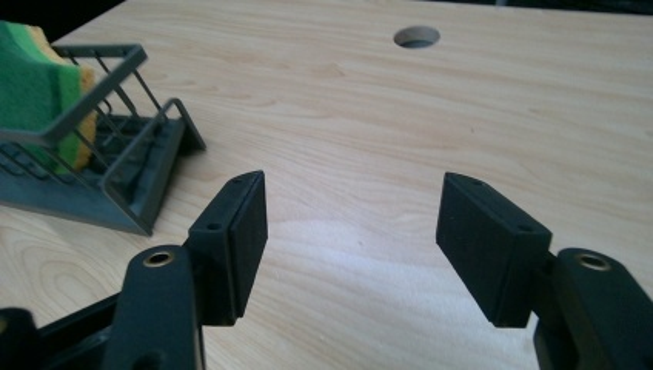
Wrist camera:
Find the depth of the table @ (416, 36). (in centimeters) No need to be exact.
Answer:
I'd estimate 39 centimeters.
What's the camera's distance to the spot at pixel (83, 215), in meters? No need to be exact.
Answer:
It's roughly 0.25 meters from the lens.
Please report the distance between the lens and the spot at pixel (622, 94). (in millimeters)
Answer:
Its depth is about 270 millimeters.
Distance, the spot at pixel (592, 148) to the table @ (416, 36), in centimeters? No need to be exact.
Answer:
Close to 22 centimeters.
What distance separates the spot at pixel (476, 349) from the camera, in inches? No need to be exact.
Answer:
Looks like 7 inches.
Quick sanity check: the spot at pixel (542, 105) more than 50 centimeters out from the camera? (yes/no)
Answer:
no
